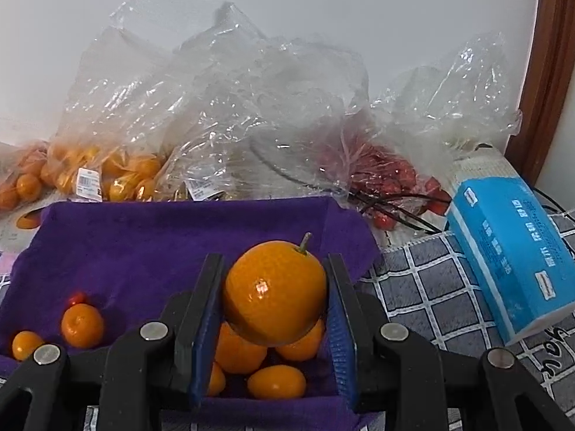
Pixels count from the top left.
Operator: If the camera's view of one object were obstructed by the other after lining them up, which would be doing the obstructing, the large orange at (274, 287) or the blue tissue pack? Answer in JSON.
Robot: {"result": "the large orange"}
Operator: Is it wrong to say that the blue tissue pack sits left of the large orange at (274, 287) from the camera's point of view? Answer in JSON.
Robot: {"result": "yes"}
Operator: Scanning the image from left to right, is the blue tissue pack passed before the small orange at (80, 327)? Answer in JSON.
Robot: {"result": "no"}
Operator: If the photo were rotated 90 degrees counterclockwise, would the small orange at (80, 327) appear above or below the large orange at (274, 287)? Answer in JSON.
Robot: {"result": "below"}
Operator: To bring the camera into contact with one of the blue tissue pack or the large orange at (274, 287), which needs less travel? Answer in JSON.
Robot: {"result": "the large orange"}
